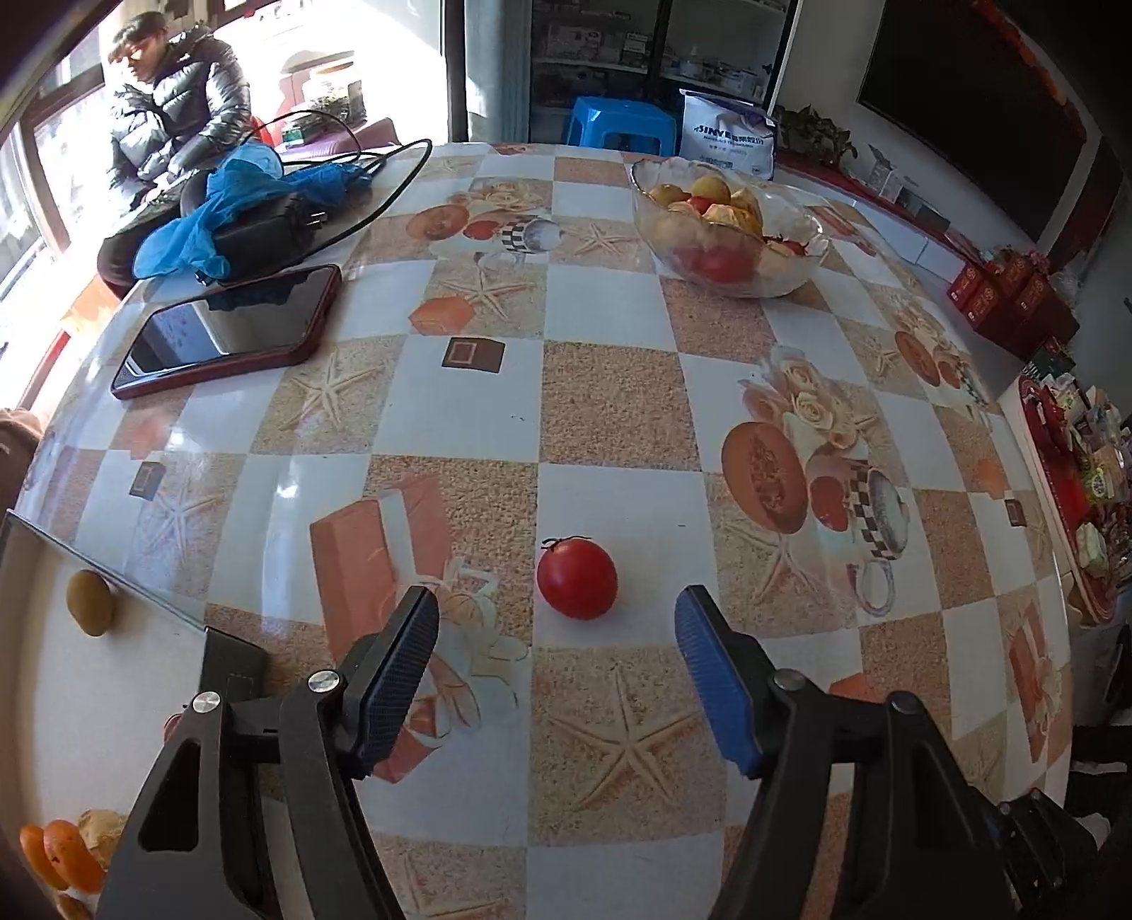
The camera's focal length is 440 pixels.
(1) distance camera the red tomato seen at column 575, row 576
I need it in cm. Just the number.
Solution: 12.1
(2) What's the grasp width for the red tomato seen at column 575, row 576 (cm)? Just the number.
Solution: 2.3
